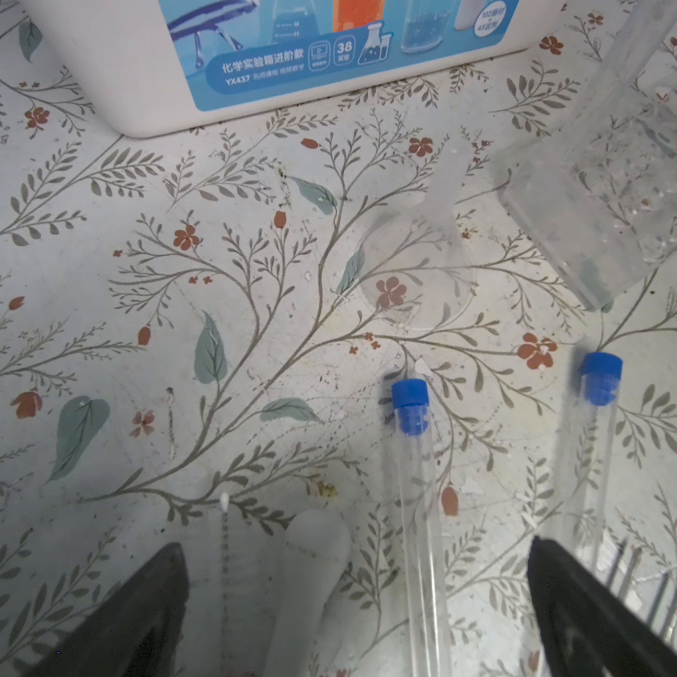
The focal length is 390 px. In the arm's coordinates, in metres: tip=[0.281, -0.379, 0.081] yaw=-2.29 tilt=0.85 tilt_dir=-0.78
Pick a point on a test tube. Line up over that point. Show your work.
Test tube: at (417, 475)
Going straight down, the gripper lands at: (346, 548)
Gap right in the image ≈ 0.031 m
Gap up in the image ≈ 0.024 m
Image right, in the arm's axes = (cos(yaw), sin(yaw)) = (cos(-2.29), sin(-2.29)) = (-0.659, -0.752)
Image up, in the arm's axes = (-sin(yaw), cos(yaw)) = (0.752, -0.659)
Move = gap right × image right + gap up × image up = 0.031 × (-0.659, -0.752) + 0.024 × (0.752, -0.659) = (-0.002, -0.039) m
Goal = tip + move = (0.281, -0.379) + (-0.002, -0.039) = (0.279, -0.418) m
Length of the move = √((-0.002)² + (-0.039)²) = 0.039 m
Lined up before the move (within 0.02 m)? 0.039 ≥ 0.02, so no
